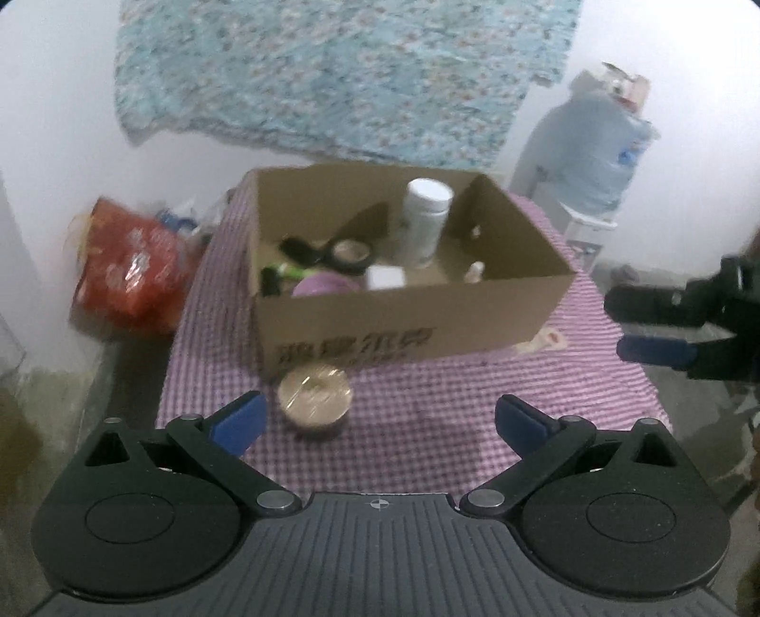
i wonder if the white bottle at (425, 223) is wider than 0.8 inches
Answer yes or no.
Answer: yes
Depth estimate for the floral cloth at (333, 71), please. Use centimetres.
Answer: It's roughly 78.9 centimetres from the lens.
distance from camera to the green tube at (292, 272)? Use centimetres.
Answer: The green tube at (292, 272) sits about 37.6 centimetres away.
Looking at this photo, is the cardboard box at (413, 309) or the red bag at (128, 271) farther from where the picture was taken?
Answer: The red bag, it's more distant.
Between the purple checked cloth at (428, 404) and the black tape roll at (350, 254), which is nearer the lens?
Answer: The purple checked cloth.
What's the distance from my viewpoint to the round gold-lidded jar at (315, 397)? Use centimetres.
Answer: Looks like 25.7 centimetres.
